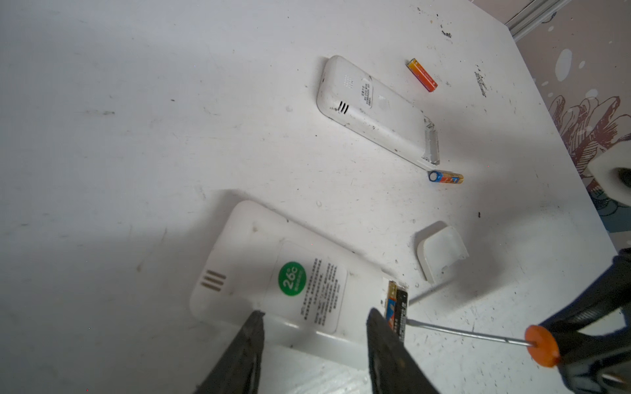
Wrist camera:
- What's the range from the camera to the surface at (188, 320)? Reply in plain English.
- In this image, the depth of the surface at (188, 320) is roughly 4.0 in.
- Roughly how much farther back than the surface at (160, 367) is the surface at (389, 16)? Reply in plain English.
- Measured from the camera, the surface at (389, 16) sits behind the surface at (160, 367) by 7.4 in.
- Give an estimate of the distance between the surface at (434, 101) and the surface at (542, 271). Reply in plain English.
- A straight line from the surface at (434, 101) to the surface at (542, 271) would be 9.1 in long.
- What distance separates the surface at (264, 208) from the camera? Reply in plain English.
- From the lens, the surface at (264, 208) is about 4.6 in away.
